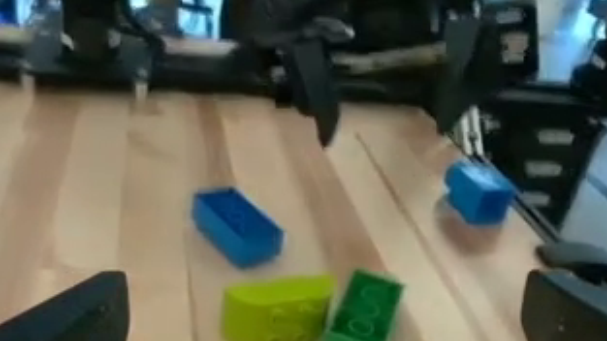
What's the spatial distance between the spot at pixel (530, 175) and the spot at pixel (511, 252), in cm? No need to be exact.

33 centimeters

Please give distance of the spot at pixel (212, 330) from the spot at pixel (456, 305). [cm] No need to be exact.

16 centimeters

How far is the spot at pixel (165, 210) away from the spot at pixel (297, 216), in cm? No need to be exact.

10 centimeters

